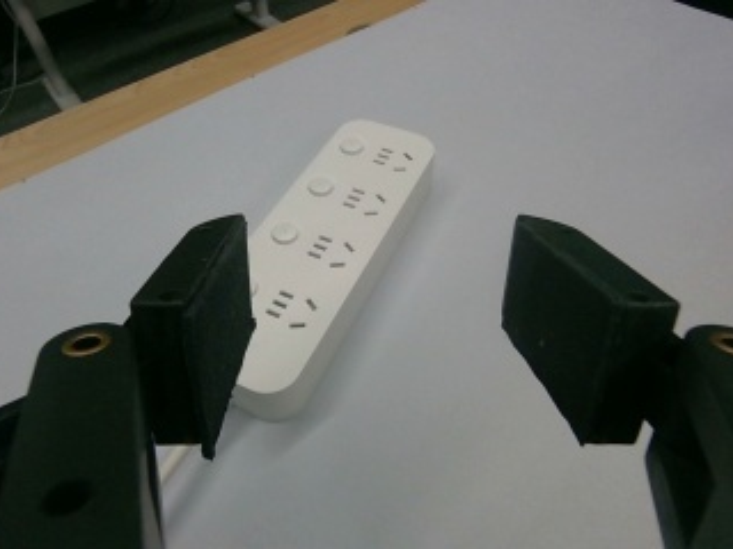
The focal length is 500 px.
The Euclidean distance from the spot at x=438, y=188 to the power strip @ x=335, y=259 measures 11.9 cm.
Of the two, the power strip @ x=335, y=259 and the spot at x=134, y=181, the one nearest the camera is the power strip @ x=335, y=259.
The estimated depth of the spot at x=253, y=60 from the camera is 48.0 cm.
